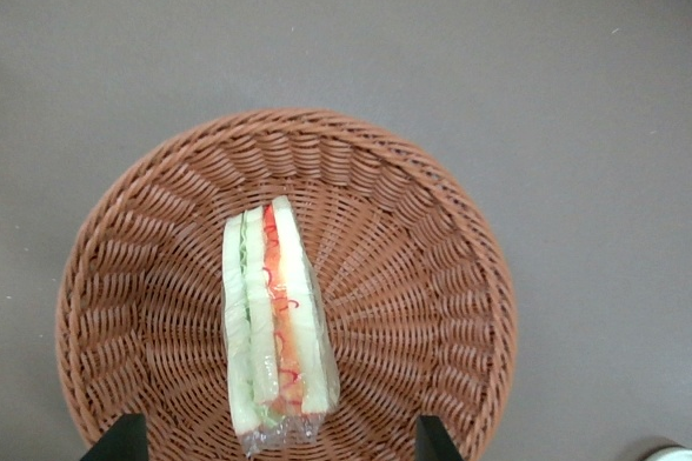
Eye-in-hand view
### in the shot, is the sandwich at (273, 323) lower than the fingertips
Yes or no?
No

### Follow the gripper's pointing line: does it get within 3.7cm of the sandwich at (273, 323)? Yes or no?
Yes

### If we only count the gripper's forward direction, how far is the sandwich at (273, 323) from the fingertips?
Around 7.5cm

